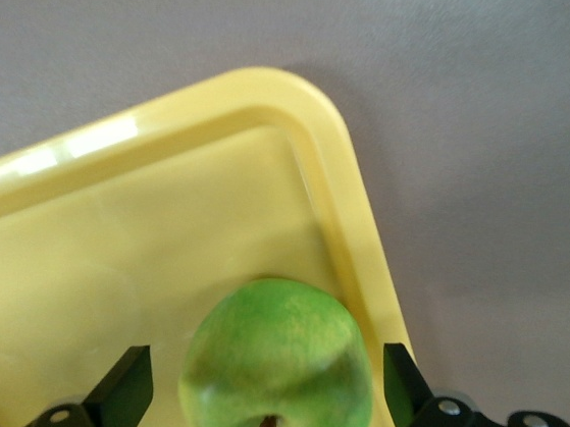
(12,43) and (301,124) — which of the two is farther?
(12,43)

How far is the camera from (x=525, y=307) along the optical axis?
0.661ft

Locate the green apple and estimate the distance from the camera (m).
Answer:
[276, 366], 0.141 m

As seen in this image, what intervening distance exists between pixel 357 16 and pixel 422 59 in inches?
1.33

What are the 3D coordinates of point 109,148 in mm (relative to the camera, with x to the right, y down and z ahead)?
(-70, -26, 159)

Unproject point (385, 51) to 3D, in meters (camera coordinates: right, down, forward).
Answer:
(0.044, -0.070, 0.169)

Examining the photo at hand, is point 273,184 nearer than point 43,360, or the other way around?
point 273,184

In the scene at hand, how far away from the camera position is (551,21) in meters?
0.161

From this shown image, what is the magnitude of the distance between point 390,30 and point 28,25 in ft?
0.520

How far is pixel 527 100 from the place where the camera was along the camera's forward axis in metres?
0.171

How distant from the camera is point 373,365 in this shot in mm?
191

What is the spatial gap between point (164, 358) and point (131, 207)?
0.087 meters

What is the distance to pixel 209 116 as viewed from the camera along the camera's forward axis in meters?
0.153

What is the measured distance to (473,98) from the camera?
0.172 metres

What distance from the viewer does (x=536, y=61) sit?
0.546 feet

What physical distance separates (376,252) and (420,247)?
0.044m

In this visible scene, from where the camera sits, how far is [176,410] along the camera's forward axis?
0.230 meters

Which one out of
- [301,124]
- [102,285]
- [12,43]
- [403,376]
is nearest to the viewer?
[403,376]
